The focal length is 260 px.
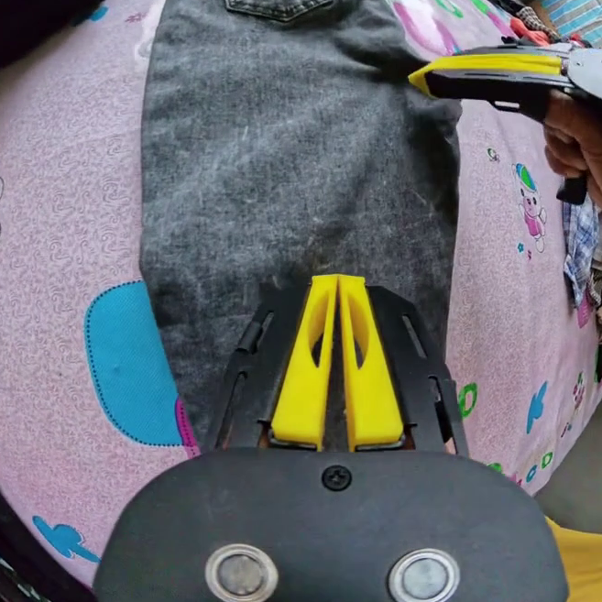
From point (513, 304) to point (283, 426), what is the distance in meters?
0.349

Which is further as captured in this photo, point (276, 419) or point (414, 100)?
point (414, 100)

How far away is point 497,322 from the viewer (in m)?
0.257

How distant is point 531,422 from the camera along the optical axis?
0.999 ft

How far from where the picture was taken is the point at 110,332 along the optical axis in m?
0.157

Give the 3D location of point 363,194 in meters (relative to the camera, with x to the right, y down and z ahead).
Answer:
(0.048, -0.082, 0.184)

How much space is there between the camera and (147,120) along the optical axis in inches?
5.78

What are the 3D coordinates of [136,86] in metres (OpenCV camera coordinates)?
(-0.150, -0.178, 0.147)

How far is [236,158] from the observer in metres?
0.165

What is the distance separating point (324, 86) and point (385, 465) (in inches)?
10.28

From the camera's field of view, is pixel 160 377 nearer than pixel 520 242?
Yes

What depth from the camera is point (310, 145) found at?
6.89 inches

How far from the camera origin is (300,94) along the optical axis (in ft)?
0.571

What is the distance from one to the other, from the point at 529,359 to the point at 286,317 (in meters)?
0.403

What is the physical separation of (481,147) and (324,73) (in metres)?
0.233

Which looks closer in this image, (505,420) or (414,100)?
(414,100)

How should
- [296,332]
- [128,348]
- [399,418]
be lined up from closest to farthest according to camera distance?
[399,418] → [296,332] → [128,348]

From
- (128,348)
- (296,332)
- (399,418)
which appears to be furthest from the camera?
(128,348)

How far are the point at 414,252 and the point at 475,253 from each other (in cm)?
11.2

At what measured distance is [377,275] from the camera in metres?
0.189

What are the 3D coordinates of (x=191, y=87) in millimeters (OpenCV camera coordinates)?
(-90, -160, 145)

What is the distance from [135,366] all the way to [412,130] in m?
0.307

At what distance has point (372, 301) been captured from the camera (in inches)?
4.09
